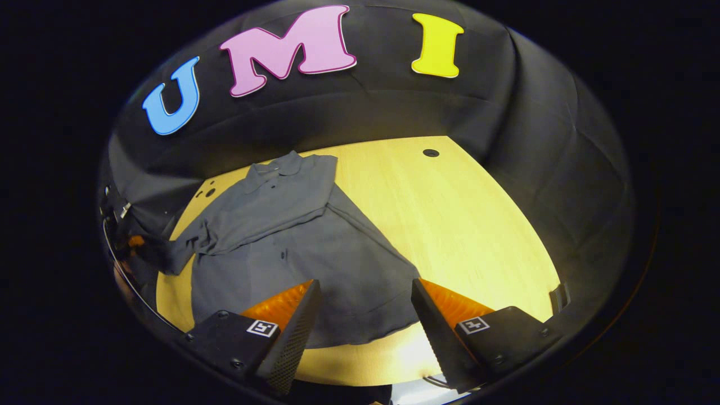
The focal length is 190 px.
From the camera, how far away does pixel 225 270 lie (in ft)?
0.971

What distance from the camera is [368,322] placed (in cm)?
21.5

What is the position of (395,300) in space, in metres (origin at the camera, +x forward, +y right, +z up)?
(0.239, 0.053, -0.162)

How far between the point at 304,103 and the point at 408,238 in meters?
0.499

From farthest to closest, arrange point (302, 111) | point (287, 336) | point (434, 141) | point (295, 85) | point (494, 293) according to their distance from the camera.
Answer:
point (434, 141)
point (302, 111)
point (295, 85)
point (494, 293)
point (287, 336)

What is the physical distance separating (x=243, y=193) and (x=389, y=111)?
565 mm

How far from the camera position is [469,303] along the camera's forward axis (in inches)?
3.44

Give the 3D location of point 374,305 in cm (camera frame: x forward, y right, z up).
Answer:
(23.7, 2.0, -16.9)

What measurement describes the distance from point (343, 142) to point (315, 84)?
273mm

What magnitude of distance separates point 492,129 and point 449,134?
0.637ft

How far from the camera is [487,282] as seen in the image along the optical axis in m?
0.231

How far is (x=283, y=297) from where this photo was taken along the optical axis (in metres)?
0.106

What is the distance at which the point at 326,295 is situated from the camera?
0.837 ft

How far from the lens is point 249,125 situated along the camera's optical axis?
44.9 centimetres

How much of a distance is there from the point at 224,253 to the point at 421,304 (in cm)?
43.0

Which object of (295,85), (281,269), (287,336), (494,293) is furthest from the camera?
(295,85)

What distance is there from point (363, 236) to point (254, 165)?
53.6 centimetres

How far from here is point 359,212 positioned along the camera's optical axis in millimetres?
385

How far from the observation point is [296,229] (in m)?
0.371

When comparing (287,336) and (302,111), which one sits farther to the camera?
(302,111)

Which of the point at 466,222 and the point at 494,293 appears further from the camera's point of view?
the point at 466,222

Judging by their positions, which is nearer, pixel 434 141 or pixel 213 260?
pixel 213 260

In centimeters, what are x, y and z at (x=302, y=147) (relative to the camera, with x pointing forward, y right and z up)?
(60.4, -21.4, 24.8)
